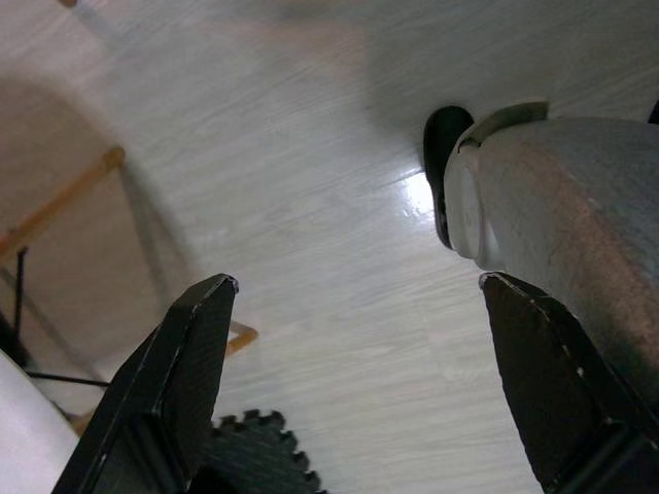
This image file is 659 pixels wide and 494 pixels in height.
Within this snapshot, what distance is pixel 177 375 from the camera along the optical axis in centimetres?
7.2

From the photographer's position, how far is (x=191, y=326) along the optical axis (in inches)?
3.15

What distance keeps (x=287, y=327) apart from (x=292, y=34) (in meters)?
0.44

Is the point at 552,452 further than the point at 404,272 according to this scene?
No

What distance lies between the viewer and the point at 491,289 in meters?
0.10

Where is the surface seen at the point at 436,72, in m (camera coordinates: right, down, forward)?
(0.128, -0.217, 0.524)

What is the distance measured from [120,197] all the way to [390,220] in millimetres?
414

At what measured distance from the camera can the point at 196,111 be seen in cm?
57.2

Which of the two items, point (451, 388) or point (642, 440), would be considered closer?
point (642, 440)

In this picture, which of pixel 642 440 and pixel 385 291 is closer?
pixel 642 440

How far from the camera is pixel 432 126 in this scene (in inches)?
21.44

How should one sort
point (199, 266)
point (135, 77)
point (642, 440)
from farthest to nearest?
1. point (199, 266)
2. point (135, 77)
3. point (642, 440)

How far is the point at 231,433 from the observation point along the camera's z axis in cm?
81.8

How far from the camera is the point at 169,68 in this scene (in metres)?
0.56

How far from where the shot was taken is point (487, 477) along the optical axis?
0.79 metres

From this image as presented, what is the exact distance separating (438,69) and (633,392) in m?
0.52

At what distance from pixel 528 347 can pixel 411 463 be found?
2.683ft

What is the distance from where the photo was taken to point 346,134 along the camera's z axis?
1.848ft

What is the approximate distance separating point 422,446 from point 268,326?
369 millimetres

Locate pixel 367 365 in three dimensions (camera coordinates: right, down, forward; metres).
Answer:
(0.057, 0.204, 0.716)

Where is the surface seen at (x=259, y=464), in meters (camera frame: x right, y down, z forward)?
(-0.148, 0.440, 0.840)

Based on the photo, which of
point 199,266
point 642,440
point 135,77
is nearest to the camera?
point 642,440

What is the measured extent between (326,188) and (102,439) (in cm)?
55.0
